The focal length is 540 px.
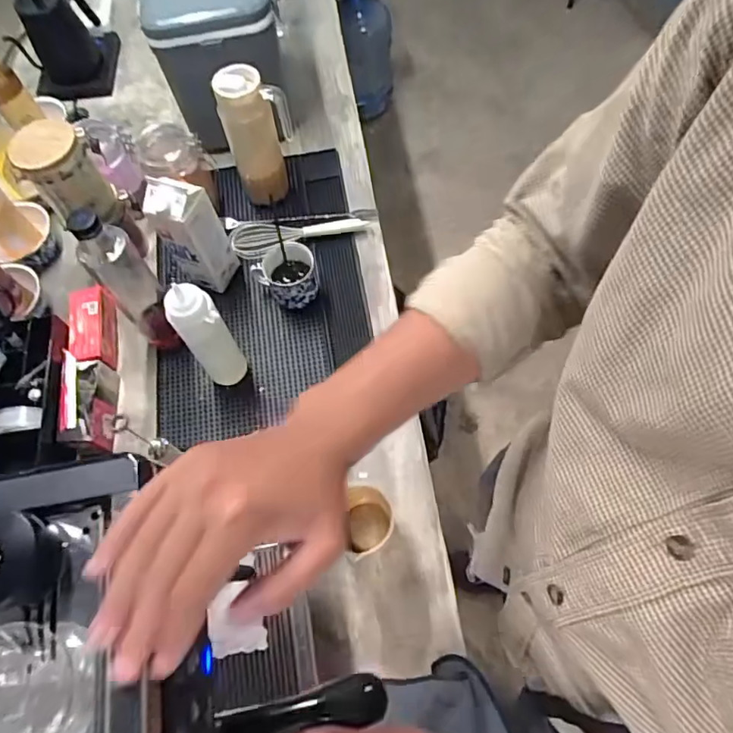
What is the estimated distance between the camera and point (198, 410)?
2.948 ft

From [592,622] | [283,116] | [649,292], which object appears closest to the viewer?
[649,292]

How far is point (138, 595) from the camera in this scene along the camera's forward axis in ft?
0.936

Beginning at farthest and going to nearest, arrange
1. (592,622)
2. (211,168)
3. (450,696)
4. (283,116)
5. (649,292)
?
(211,168) > (283,116) > (450,696) > (592,622) > (649,292)

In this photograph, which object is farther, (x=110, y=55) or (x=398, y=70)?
(x=398, y=70)

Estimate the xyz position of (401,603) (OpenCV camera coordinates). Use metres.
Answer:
(0.048, 0.335, 0.763)

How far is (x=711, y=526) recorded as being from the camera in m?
0.277

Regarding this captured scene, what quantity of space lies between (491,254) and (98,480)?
12.65 inches

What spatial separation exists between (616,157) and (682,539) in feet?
0.711

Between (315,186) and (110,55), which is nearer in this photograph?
(315,186)

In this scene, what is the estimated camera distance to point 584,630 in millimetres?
335

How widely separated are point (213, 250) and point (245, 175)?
214 millimetres

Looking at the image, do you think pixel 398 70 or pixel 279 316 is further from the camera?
pixel 398 70

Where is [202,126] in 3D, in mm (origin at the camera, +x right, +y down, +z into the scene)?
(-321, -469, 1064)

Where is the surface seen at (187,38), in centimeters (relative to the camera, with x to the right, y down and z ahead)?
(-29.8, -54.4, 90.6)

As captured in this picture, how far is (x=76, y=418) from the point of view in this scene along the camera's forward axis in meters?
0.814

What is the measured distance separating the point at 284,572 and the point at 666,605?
0.685 ft

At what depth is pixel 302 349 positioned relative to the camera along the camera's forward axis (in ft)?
3.112

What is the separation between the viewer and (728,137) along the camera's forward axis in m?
0.244

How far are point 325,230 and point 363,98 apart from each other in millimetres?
1215

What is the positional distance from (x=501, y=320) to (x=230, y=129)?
696mm

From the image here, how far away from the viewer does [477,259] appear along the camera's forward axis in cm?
42.6

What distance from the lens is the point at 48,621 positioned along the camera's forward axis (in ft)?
1.035
